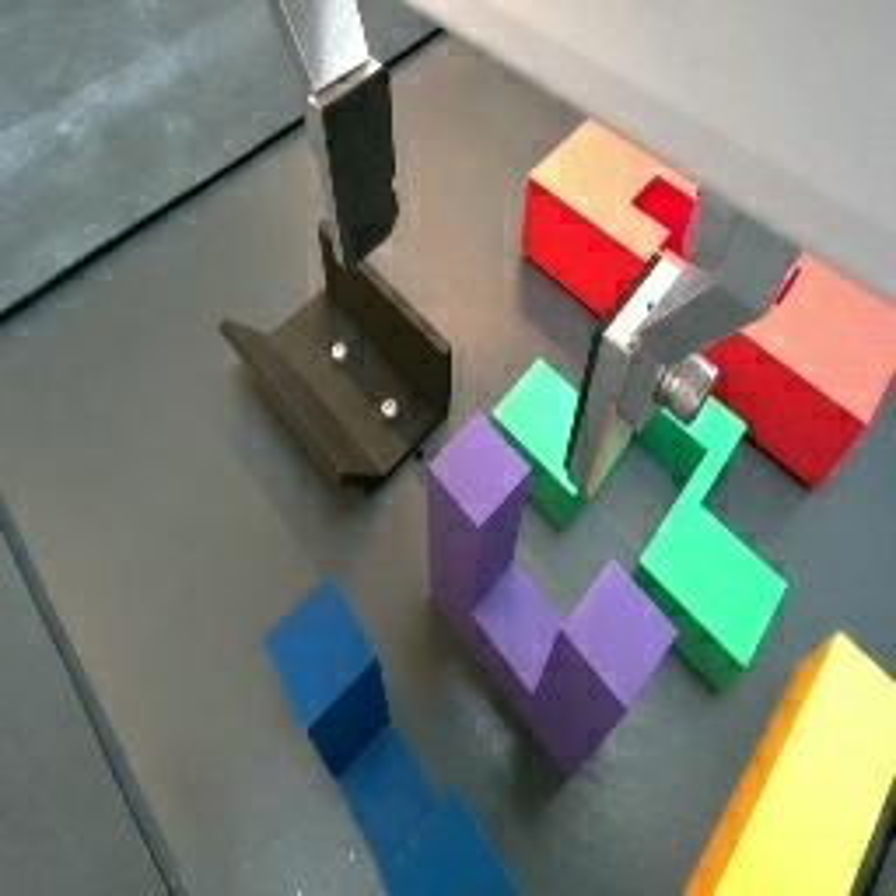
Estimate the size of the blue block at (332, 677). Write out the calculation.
Real size ≈ 6.2 cm
Opposite edges: (294, 607), (368, 741)
Size in pixels = √((368 − 294)² + (741 − 607)²) = 153 px
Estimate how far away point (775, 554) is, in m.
0.313
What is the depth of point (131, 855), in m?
0.239
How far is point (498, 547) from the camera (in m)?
0.242
